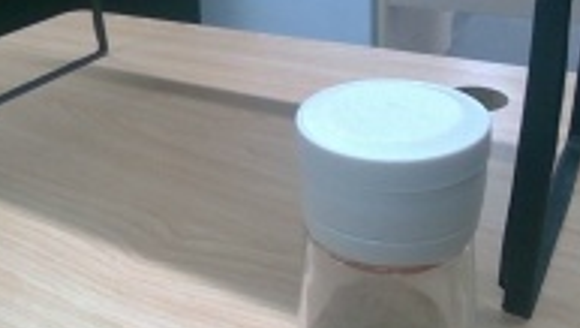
> Which of these is closer to the viewer: point <82, 179> or point <461, 97>?
Point <461, 97>
> depth of point <211, 209>
About 50.6 cm
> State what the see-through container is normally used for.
It is normally used for holding and storing things such as food or drink.
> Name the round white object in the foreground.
A lid or cap
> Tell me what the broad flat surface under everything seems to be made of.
It seems to be made of wood or a wood-look laminate.
> How far off is the white cap at <392, 173> from whoever took this picture?
About 22.6 cm
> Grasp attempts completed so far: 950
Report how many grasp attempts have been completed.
So far, 950 grasp attempts have been completed.
